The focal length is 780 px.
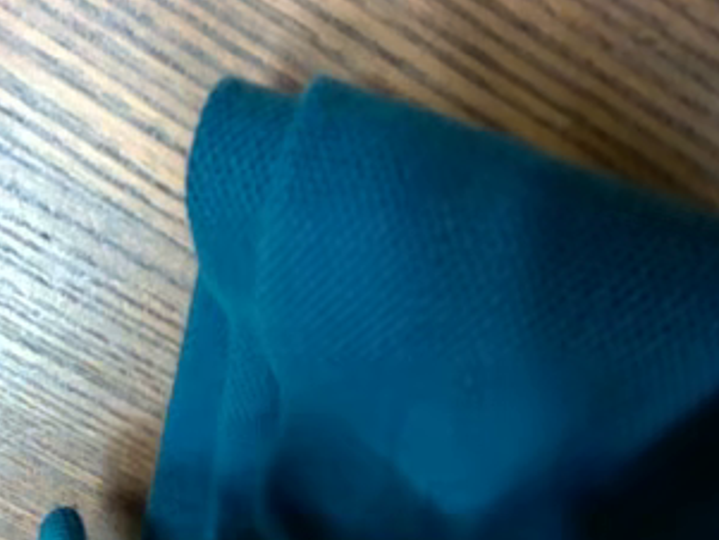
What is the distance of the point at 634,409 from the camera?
0.290 feet

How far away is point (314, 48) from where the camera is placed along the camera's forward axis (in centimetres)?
9.5

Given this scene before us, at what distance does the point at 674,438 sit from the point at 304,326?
0.043m

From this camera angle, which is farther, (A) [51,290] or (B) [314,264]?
(A) [51,290]

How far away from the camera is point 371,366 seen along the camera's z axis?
0.091 metres

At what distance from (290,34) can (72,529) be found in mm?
83

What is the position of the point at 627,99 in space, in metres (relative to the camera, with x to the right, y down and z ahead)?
(0.030, -0.019, 0.095)

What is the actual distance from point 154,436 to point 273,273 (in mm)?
45

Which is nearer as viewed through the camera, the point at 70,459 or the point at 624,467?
the point at 624,467

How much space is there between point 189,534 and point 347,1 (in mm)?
76

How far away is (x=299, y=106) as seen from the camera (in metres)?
0.087

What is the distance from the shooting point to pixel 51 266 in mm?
108

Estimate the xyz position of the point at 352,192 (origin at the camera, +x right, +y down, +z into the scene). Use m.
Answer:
(-0.001, -0.008, 0.084)

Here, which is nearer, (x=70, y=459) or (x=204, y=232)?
(x=204, y=232)

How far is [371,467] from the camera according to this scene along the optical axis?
0.100 meters

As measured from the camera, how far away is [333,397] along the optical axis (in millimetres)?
96

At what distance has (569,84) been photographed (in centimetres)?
9.5

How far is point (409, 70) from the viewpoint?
0.312 ft

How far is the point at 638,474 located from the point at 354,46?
0.197 ft

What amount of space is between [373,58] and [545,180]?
25 millimetres

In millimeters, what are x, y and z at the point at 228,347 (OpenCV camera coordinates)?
(-18, 11, 103)
